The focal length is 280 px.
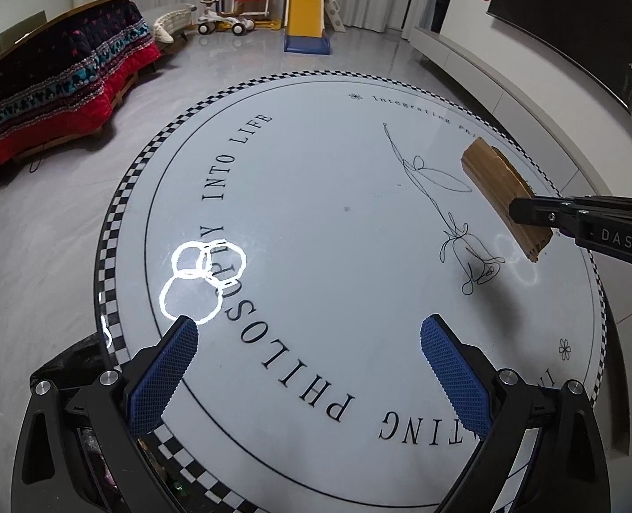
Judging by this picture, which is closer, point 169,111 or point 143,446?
point 143,446

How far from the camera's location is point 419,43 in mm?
1791

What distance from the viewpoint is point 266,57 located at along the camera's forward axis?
1.609m

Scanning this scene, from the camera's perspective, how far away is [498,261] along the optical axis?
0.963 ft

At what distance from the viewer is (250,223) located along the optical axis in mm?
271

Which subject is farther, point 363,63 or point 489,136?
point 363,63

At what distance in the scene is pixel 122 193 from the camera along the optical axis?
26.9 cm

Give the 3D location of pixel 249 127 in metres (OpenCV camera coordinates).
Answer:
(-0.096, -0.186, 0.360)

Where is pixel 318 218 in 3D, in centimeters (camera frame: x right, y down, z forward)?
(0.3, -4.0, 28.7)

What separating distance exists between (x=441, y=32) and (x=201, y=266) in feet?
9.612

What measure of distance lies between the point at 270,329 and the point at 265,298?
2.8cm

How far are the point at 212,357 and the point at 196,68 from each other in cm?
198.3

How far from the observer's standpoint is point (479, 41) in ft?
4.487

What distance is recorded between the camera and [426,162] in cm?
37.5

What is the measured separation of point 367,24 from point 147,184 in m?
3.854

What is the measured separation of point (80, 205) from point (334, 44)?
2.438 meters

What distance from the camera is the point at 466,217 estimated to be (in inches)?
12.82

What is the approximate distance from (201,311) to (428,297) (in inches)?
8.31

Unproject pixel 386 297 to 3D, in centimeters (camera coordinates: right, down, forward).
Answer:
(6.5, 3.8, 24.9)

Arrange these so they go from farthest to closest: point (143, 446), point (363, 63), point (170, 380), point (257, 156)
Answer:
point (363, 63), point (257, 156), point (143, 446), point (170, 380)

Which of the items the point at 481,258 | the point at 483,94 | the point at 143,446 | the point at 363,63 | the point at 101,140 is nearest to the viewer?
the point at 143,446

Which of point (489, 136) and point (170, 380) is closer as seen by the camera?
point (170, 380)

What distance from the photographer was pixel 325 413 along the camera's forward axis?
0.619ft
